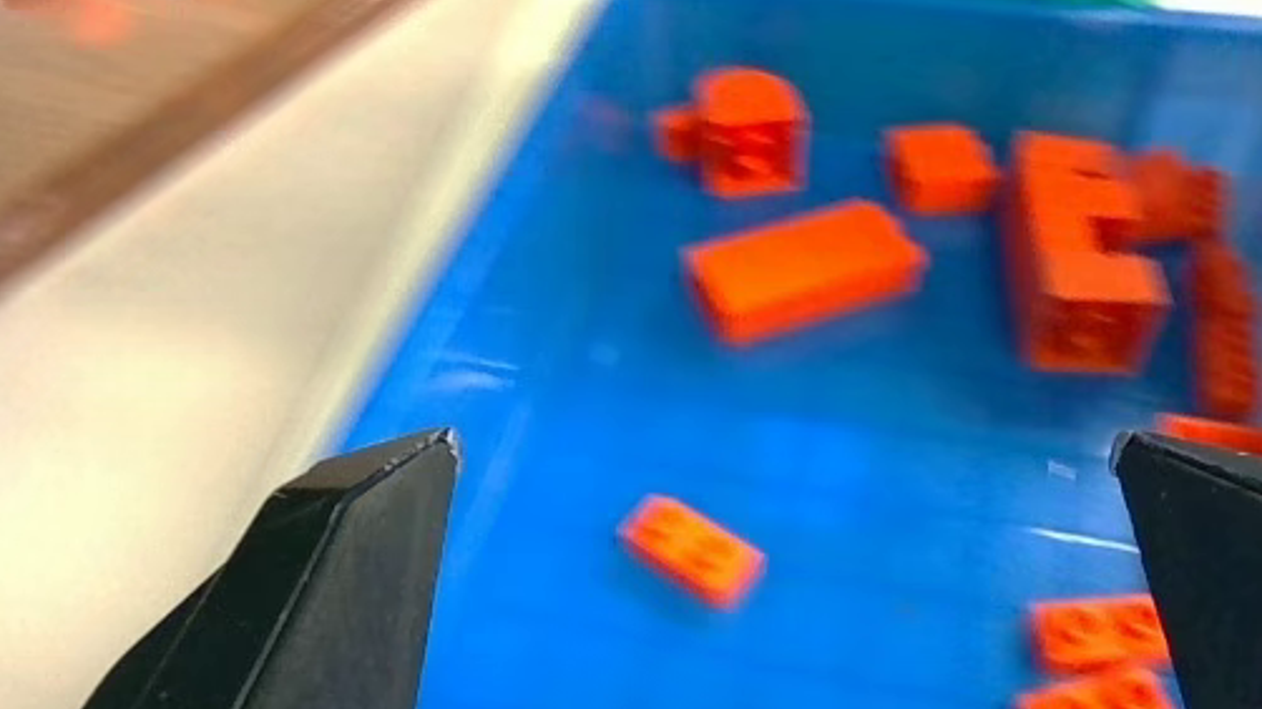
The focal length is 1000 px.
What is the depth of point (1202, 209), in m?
0.313
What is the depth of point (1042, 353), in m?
0.281
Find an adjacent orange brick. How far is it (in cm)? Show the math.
Position in the image: (667, 536)
Edges: (633, 513), (750, 587)
Span in the image = √((750 − 633)² + (587 − 513)²) = 138 px
True span ≈ 3.5 cm
Depth = focal length × true span ÷ span in the image = 1000 × 3.5 ÷ 138 = 25.4 cm
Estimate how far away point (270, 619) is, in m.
0.065
